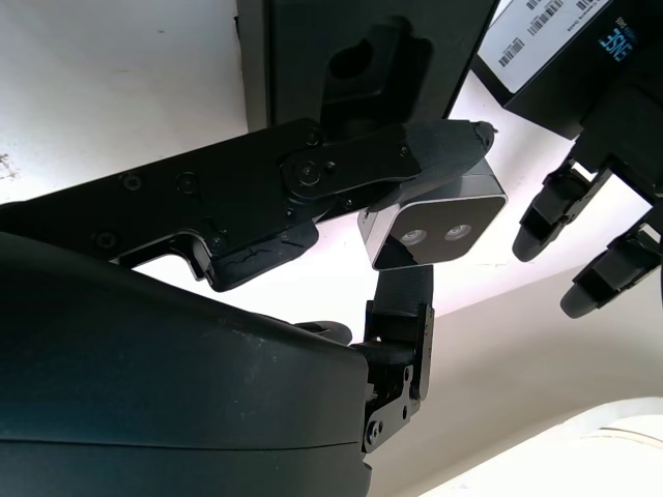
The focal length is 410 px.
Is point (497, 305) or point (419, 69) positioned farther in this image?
point (497, 305)

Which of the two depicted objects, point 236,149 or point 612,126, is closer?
point 236,149

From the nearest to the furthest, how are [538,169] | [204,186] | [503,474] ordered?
[204,186]
[538,169]
[503,474]

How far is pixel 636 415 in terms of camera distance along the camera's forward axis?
32.24 inches

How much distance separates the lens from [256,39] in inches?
5.36

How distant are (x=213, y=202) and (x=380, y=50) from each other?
0.13 meters

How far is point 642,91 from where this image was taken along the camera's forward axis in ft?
0.68

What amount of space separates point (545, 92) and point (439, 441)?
2.538ft

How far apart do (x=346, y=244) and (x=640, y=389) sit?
0.96 metres

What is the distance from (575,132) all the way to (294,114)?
20.4 centimetres

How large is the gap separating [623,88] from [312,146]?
0.684 ft

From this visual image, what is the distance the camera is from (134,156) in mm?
198

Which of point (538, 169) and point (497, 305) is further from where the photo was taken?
point (497, 305)

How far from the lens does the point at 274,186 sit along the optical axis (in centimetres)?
8.7

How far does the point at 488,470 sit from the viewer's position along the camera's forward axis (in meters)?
0.74

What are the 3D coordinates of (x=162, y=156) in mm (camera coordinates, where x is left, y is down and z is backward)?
(90, -47, -204)

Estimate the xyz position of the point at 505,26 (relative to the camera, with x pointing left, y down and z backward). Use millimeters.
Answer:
(-84, -114, -206)

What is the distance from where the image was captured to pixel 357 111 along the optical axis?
19.4cm

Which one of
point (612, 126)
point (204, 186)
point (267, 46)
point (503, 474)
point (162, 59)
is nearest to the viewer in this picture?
point (204, 186)

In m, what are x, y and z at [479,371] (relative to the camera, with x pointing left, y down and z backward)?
(-0.305, 0.268, -0.892)

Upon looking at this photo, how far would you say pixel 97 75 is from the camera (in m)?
0.16

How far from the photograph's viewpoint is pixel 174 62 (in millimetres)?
166

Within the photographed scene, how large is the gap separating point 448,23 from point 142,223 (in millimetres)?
134
